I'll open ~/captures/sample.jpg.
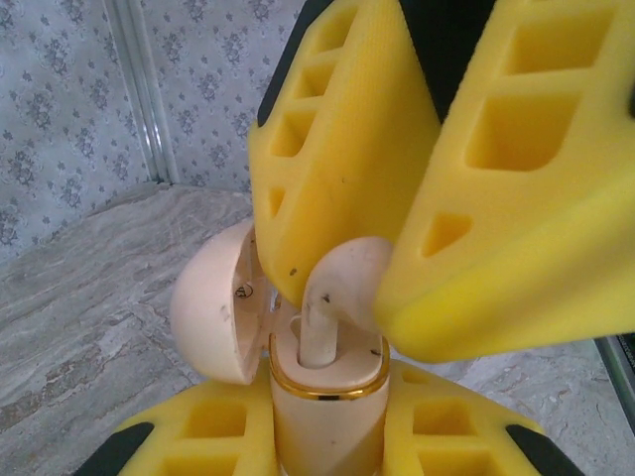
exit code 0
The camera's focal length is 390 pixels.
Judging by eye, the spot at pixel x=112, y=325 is 41.2 centimeters from the camera.
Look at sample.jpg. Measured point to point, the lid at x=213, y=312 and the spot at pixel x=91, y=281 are 50.2 centimeters apart.
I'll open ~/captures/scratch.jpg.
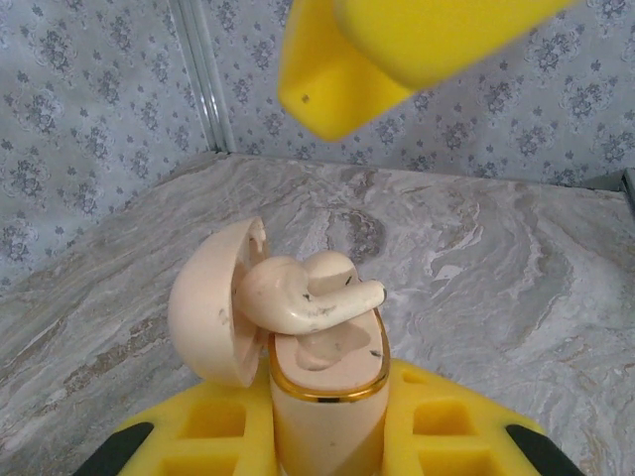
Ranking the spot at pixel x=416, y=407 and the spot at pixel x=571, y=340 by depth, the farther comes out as the spot at pixel x=571, y=340.
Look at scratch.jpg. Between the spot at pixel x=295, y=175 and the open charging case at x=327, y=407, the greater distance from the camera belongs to the spot at pixel x=295, y=175.
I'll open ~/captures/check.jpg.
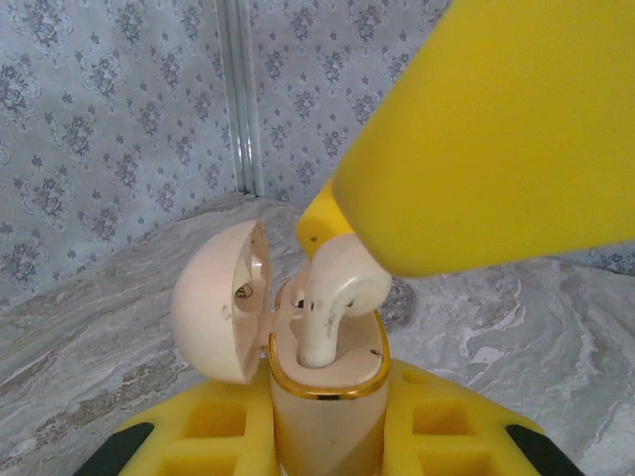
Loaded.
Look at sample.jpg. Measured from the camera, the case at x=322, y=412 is 6.1 centimeters away.
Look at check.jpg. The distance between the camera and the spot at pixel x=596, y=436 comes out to 30.3 centimeters.
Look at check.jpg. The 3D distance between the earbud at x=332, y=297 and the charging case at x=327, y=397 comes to 1.5 centimeters.
